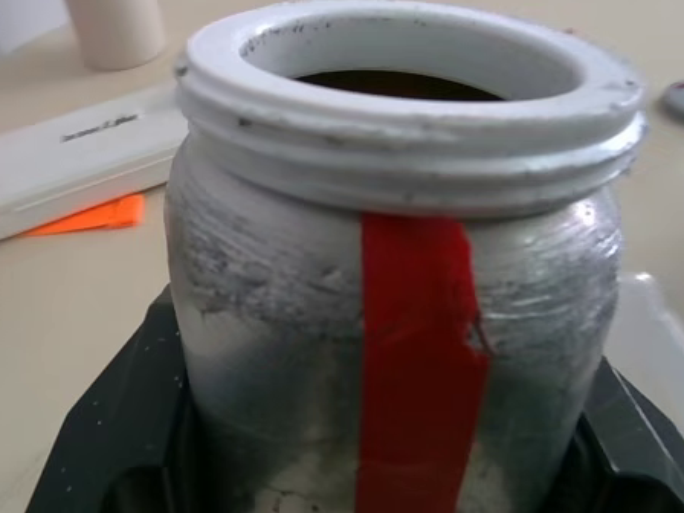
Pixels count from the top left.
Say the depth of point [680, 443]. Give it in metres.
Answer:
Roughly 0.063 metres from the viewpoint.
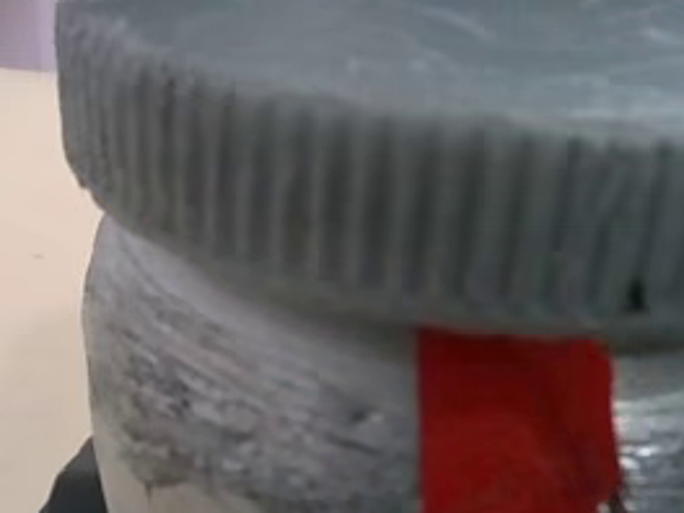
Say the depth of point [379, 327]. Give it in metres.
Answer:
Roughly 0.054 metres from the viewpoint.
